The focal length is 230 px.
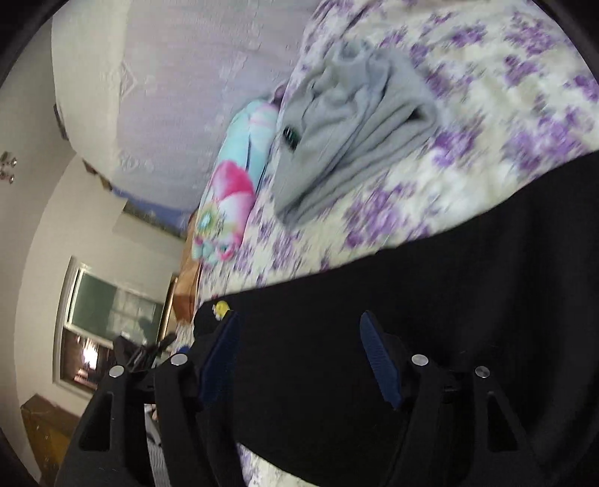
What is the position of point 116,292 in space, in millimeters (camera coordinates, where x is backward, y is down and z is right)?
(-1481, 313, -1571)

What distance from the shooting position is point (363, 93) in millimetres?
170

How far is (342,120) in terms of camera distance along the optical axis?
0.644 ft

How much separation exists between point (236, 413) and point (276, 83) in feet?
2.37

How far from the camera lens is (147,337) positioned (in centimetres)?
159.2

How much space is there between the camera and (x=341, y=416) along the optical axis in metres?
0.14

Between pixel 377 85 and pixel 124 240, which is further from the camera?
pixel 124 240

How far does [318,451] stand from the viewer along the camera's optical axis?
134mm

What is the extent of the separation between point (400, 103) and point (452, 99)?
49 mm

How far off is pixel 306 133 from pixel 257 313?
0.784 ft

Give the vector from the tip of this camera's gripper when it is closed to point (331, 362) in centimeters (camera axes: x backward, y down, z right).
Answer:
(-3.7, 4.7, 2.2)

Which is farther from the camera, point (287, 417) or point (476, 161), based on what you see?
point (287, 417)

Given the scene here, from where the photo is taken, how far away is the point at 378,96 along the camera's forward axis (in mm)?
165

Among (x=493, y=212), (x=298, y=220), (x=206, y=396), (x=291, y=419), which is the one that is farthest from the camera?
(x=298, y=220)

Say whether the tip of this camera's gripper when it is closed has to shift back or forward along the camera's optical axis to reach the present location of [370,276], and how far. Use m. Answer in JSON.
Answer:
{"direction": "forward", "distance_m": 0.035}

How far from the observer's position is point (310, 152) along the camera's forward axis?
238 millimetres

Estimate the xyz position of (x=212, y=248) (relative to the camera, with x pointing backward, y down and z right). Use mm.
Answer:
(-526, -18, -213)

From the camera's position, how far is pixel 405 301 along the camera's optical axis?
13.2 centimetres

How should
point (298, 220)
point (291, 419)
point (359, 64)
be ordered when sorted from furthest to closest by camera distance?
point (298, 220), point (291, 419), point (359, 64)

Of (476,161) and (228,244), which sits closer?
(476,161)

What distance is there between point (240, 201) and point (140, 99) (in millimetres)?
579

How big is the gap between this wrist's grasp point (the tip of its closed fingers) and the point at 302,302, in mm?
98

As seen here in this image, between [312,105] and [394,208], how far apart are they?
0.526 feet

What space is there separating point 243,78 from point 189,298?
2.559 feet

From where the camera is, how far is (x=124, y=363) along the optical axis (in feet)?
1.02

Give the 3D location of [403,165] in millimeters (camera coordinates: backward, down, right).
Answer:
(-163, -72, 83)

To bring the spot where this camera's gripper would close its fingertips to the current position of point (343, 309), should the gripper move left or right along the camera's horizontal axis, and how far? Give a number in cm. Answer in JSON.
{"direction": "right", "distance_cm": 3.2}
